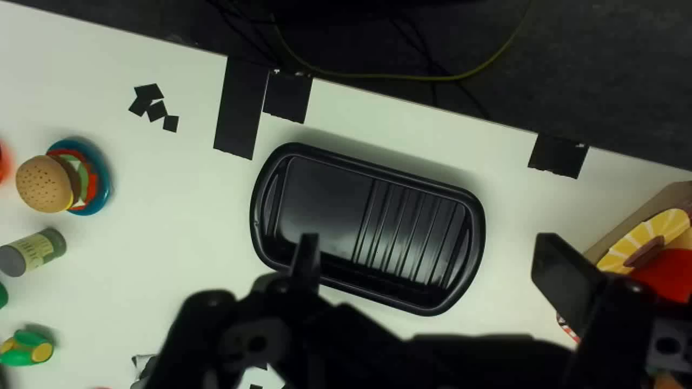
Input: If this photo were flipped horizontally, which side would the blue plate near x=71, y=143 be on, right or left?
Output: right
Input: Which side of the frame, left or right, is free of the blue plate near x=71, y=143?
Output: right
